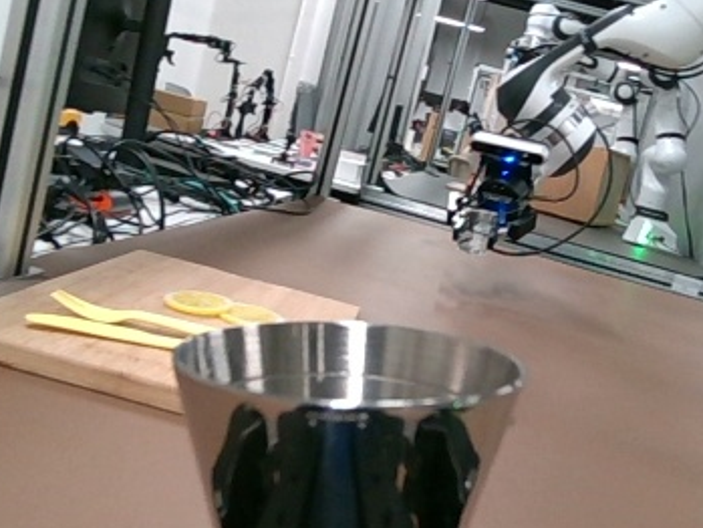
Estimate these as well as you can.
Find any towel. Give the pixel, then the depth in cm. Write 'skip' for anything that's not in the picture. skip
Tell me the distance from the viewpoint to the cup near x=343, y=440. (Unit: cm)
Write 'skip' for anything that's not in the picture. 9.4 cm.
